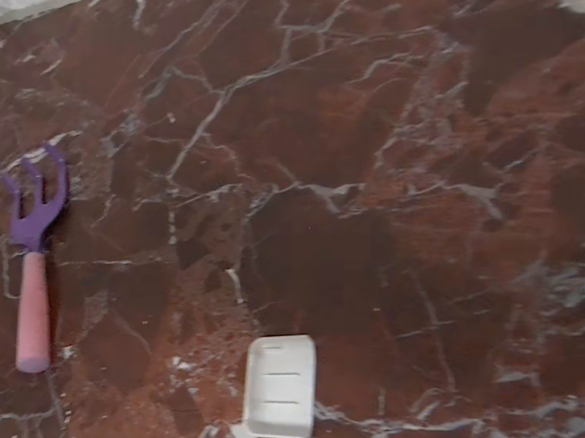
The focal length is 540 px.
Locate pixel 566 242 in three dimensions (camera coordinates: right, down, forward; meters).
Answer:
(0.126, 0.013, 0.299)

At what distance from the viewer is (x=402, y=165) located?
353 mm

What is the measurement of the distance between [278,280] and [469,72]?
0.16 m

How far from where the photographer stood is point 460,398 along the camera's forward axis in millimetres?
284

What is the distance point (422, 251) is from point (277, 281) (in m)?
0.09

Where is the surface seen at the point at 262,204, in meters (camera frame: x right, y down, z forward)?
(-0.024, -0.008, 0.384)

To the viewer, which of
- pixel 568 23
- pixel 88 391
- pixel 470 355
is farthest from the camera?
pixel 88 391

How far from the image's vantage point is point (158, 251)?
404mm

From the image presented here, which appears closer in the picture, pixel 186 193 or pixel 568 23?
pixel 568 23

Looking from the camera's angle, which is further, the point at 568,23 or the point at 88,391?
the point at 88,391

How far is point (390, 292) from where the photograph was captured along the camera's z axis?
0.32m

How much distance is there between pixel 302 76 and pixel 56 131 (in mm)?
270

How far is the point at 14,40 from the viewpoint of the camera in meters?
0.66

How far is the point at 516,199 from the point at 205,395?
20.3 cm

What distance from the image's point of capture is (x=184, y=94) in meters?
0.47

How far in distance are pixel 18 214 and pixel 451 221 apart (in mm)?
389

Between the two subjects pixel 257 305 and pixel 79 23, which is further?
pixel 79 23

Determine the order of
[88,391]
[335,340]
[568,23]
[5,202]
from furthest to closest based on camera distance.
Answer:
[5,202]
[88,391]
[568,23]
[335,340]

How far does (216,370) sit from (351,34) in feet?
0.78

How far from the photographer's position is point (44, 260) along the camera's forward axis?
17.57 inches

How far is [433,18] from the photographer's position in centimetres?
39.1

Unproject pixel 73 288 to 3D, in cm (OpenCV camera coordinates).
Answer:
(-18.4, 5.5, 42.7)

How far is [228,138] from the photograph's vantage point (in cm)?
42.3
